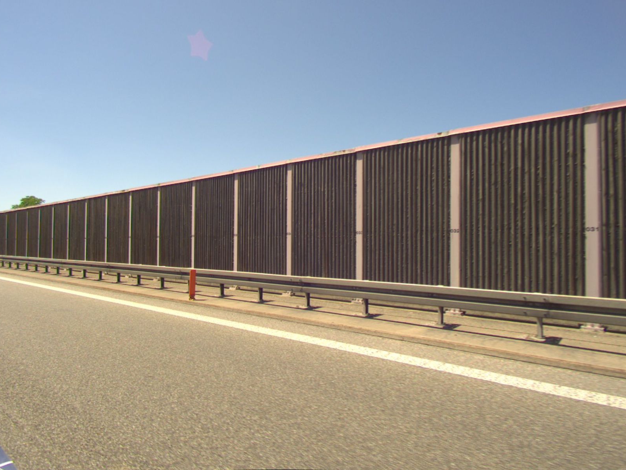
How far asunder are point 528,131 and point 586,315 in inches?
124

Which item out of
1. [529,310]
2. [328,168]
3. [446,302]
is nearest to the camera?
[529,310]

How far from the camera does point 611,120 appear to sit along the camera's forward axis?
6119mm

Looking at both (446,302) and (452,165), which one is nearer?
(446,302)

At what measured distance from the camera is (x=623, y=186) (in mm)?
6037

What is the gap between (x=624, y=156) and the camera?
6065 mm

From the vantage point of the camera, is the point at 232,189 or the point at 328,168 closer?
the point at 328,168

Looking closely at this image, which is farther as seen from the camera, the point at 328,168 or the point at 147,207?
the point at 147,207

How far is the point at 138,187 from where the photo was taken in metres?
14.0

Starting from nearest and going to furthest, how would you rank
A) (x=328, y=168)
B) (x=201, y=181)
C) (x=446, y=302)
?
(x=446, y=302), (x=328, y=168), (x=201, y=181)

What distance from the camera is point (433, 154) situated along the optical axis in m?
7.66

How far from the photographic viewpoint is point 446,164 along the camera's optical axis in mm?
7486

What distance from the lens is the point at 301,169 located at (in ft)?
31.4

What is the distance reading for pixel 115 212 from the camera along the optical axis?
49.6ft

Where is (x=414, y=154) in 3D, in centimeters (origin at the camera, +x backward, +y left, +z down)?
(-783, -197, -154)

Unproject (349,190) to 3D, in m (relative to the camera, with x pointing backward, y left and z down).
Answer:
(-8.71, -0.80, -0.94)

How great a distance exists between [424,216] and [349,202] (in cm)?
177

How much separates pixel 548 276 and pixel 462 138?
2.70 metres

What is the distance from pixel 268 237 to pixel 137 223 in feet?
22.2

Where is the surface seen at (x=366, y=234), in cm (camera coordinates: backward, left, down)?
(-847, -113, -1)

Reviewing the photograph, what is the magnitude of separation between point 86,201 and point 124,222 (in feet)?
12.1

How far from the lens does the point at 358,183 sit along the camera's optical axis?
8.60 m

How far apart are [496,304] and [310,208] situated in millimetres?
4843
